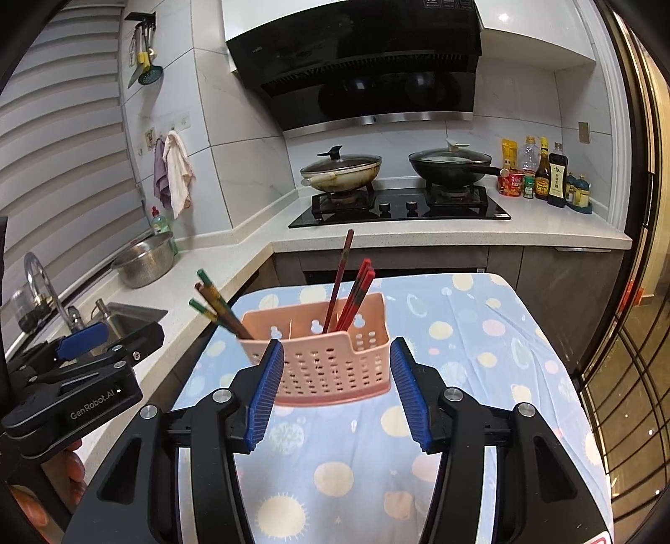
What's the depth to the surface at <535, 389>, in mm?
289 mm
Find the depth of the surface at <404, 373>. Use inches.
3.8 in
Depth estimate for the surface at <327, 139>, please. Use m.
1.143 m
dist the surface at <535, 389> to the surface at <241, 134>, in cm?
114.2 cm
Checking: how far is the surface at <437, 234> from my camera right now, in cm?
67.8 cm
